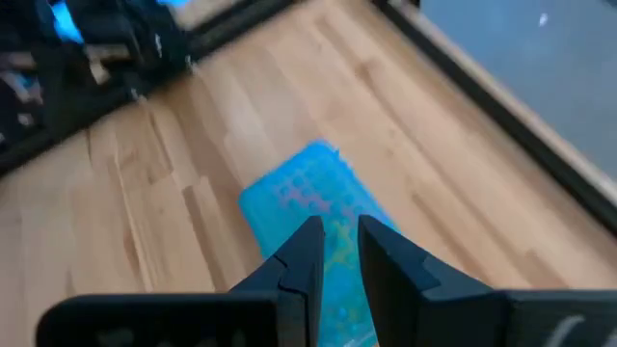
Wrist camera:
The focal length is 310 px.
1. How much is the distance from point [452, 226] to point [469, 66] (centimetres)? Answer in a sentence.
In the real scene, point [452, 226] and point [469, 66] are separated by 22 cm, point to point.
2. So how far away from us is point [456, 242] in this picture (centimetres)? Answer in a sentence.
From where the picture was taken, point [456, 242] is about 35 cm away.
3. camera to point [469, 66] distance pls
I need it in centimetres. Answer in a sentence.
From the lens, point [469, 66] is about 42 cm away.
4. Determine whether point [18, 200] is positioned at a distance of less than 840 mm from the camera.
Yes
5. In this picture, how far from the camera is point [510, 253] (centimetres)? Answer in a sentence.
Point [510, 253] lies at roughly 33 cm from the camera.
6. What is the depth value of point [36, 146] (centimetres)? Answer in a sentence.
Point [36, 146] has a depth from the camera of 55 cm.
